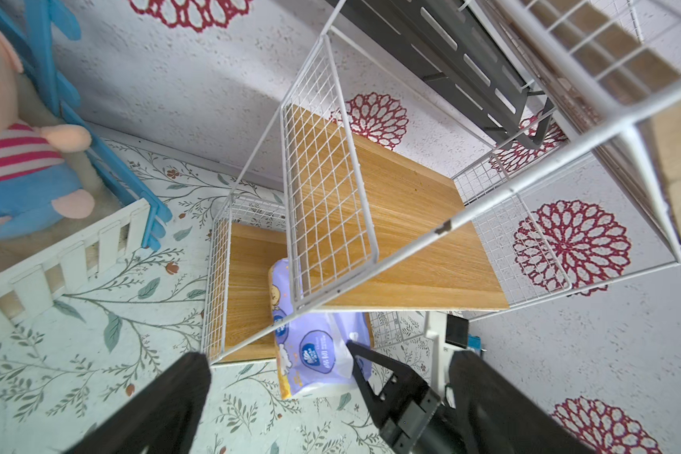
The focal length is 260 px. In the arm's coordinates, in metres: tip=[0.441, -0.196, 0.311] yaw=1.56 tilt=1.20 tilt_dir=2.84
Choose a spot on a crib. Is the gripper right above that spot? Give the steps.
Crib: at (56, 261)
Going straight down, the gripper lands at: (173, 405)
Error right in the image ≈ -0.137 m
Error up in the image ≈ 0.091 m
Image right, in the arm's axes = (cos(yaw), sin(yaw)) = (cos(1.56), sin(1.56)) = (0.011, 1.000)
Image up, in the arm's axes = (-sin(yaw), cos(yaw)) = (-1.000, 0.011)
Move = error right × image right + error up × image up = -0.137 × (0.011, 1.000) + 0.091 × (-1.000, 0.011) = (-0.093, -0.136) m
New position = tip + move = (0.441, -0.196) + (-0.093, -0.136) = (0.348, -0.332) m
Length of the move = √((-0.093)² + (-0.136)²) = 0.165 m
Lined up (within 0.02 m)? 0.165 ≥ 0.02, so no
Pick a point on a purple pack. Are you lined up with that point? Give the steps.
Purple pack: at (313, 358)
Going straight down, the gripper lands at: (173, 405)
Error right in the image ≈ 0.110 m
Error up in the image ≈ 0.040 m
Image right, in the arm's axes = (cos(yaw), sin(yaw)) = (cos(1.56), sin(1.56)) = (0.011, 1.000)
Image up, in the arm's axes = (-sin(yaw), cos(yaw)) = (-1.000, 0.011)
Move = error right × image right + error up × image up = 0.110 × (0.011, 1.000) + 0.040 × (-1.000, 0.011) = (-0.039, 0.110) m
New position = tip + move = (0.441, -0.196) + (-0.039, 0.110) = (0.402, -0.086) m
Length of the move = √((-0.039)² + 0.110²) = 0.117 m
Lined up (within 0.02 m)? 0.117 ≥ 0.02, so no
